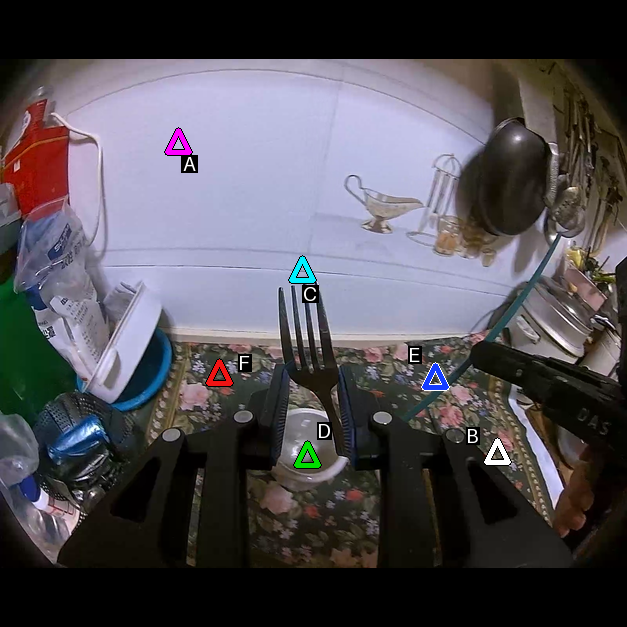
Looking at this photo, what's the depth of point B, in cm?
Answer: 30.8
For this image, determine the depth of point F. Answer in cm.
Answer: 39.1
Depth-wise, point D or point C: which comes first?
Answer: point D
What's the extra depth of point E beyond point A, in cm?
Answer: 25.1
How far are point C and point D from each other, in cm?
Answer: 26.7
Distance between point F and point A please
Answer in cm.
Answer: 37.3
